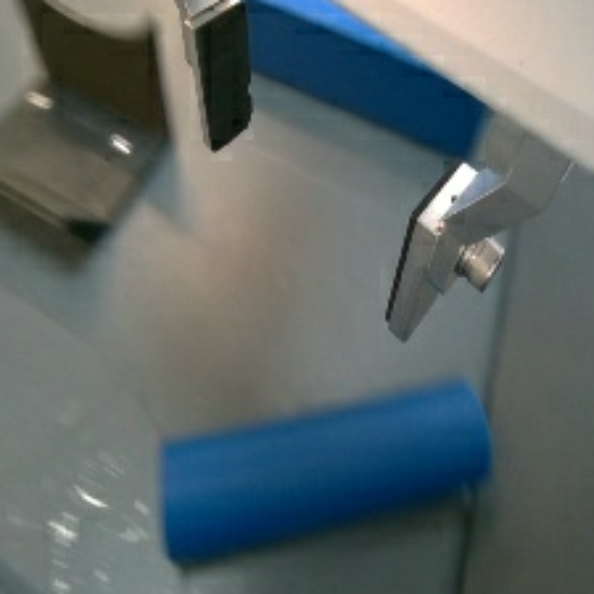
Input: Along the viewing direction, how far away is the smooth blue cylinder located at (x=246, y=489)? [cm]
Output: 17.3
